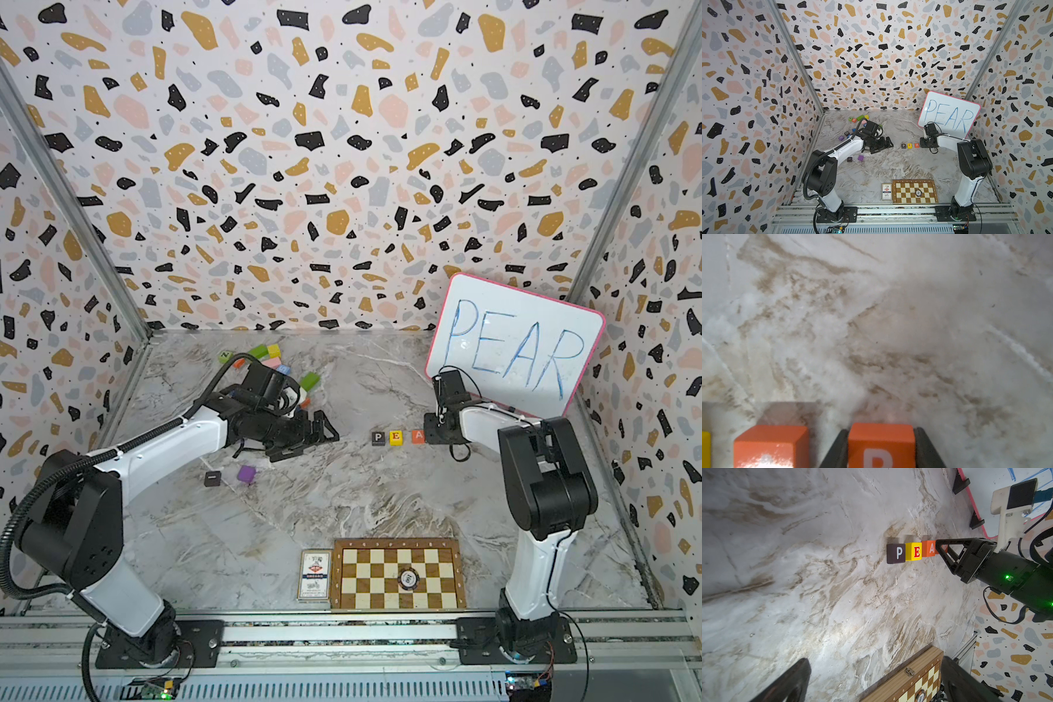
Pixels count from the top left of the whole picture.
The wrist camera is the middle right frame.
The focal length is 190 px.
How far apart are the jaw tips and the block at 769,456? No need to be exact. 5 centimetres.
